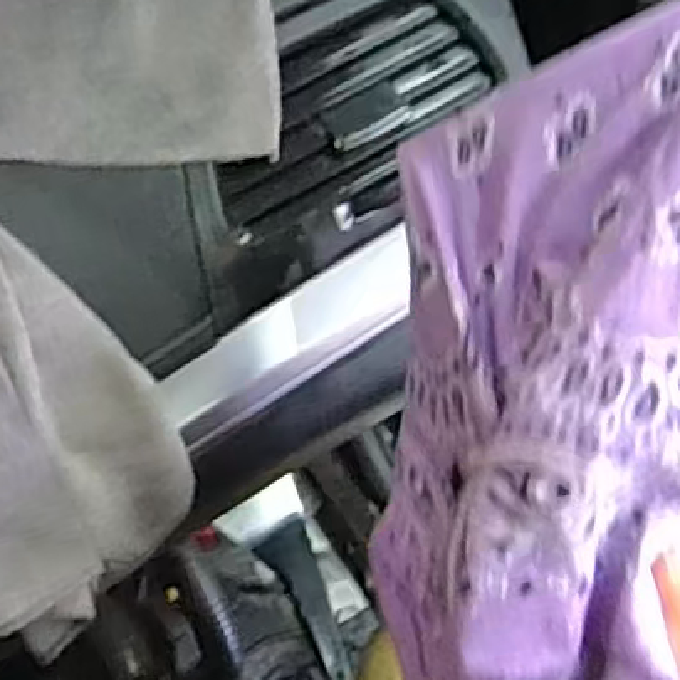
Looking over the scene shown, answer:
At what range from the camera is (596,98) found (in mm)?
320

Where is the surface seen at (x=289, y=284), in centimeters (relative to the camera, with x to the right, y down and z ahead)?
(-2.0, -2.2, 40.0)

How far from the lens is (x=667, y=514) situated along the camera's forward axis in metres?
0.302

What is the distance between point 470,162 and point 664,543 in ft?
0.466

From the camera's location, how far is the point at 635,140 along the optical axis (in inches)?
12.29

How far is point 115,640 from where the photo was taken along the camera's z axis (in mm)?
775

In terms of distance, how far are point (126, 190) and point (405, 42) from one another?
13.4cm

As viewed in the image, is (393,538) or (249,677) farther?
(249,677)

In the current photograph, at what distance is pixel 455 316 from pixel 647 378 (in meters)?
0.071

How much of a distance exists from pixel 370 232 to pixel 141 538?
0.529 ft

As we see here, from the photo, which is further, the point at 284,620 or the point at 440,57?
the point at 284,620

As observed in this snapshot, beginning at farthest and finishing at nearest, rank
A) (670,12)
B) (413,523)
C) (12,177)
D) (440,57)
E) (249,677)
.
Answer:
1. (249,677)
2. (440,57)
3. (413,523)
4. (12,177)
5. (670,12)

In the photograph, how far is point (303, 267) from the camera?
40.0 cm

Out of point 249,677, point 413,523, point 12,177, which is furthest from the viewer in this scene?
point 249,677

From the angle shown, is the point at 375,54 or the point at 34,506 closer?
the point at 34,506

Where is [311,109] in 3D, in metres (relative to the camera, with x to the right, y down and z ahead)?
(-0.012, -0.090, 0.400)

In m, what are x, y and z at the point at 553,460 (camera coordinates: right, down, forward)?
(0.063, 0.036, 0.292)

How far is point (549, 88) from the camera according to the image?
1.076 feet

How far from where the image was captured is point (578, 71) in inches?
12.72

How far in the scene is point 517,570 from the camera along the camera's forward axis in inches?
11.49

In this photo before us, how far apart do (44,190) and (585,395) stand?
0.644 ft

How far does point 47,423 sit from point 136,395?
1.41 inches

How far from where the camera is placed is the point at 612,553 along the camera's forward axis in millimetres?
310
